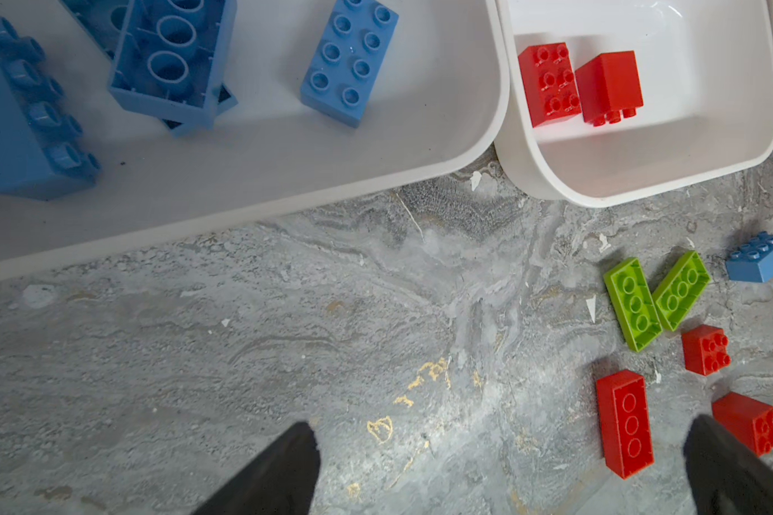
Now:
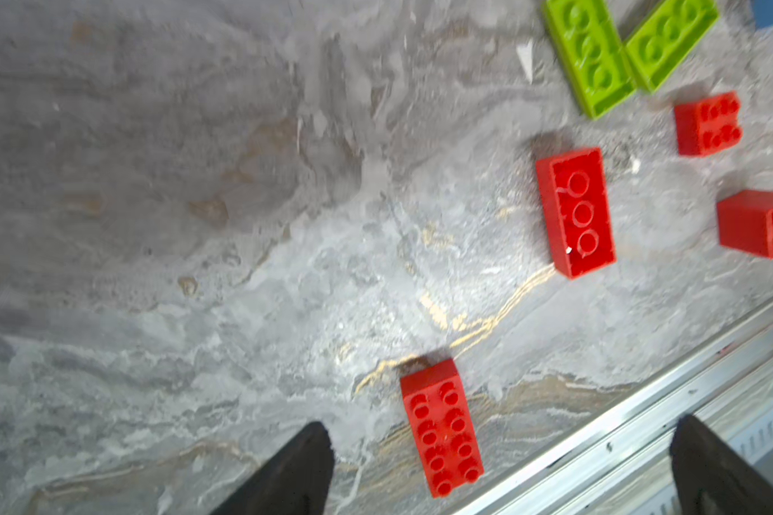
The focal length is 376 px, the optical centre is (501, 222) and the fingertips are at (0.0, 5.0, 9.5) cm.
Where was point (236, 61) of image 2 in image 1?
[419, 319]
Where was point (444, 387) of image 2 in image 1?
out of view
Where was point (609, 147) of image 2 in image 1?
[641, 365]
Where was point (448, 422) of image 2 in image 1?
out of view
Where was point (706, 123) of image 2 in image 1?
[707, 352]
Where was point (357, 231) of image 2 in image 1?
[474, 439]
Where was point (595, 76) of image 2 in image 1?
[637, 320]
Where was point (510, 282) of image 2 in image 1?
[573, 476]
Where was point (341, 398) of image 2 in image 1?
out of view
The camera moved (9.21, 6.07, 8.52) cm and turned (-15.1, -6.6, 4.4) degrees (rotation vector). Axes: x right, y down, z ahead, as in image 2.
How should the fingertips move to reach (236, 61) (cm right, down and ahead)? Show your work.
Match in image 1: (419, 319)
Lens distortion: small
Corrected for the turn = (419, 319) rotated by (15.1, 6.6, -4.4) degrees = (469, 221)
Parallax in x = 469 - 236 = 233 px
Pixels from centre = 469 - 501 = -32 px
Depth = (focal length * move right - pixels from centre * move ahead) / parallax = (376 * 9.21 - (-32) * 8.52) / 233 = (3462.96 - (-272.64)) / 233 = 3735.6 / 233 = 16.0 cm
Right of the camera ≈ -11.3 cm
Down from the camera ≈ -6.4 cm
From the fingertips = (right, down, depth) - fingertips = (-11.3, -6.4, 16.0) - (0.0, 5.0, 9.5) = (-11.3, -11.4, 6.5) cm
Would closing now pinch that exact spot? no
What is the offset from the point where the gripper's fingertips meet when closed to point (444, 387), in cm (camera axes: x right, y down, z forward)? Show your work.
Match in image 1: out of view, so can't triangulate
Depth ≈ 19.8 cm
Right of the camera ≈ -3.0 cm
Down from the camera ≈ 8.1 cm
From the fingertips = (right, down, depth) - fingertips = (-3.0, 8.1, 19.8) - (0.0, 5.0, 9.5) = (-3.0, 3.1, 10.3) cm
Would closing now pinch that exact spot? no
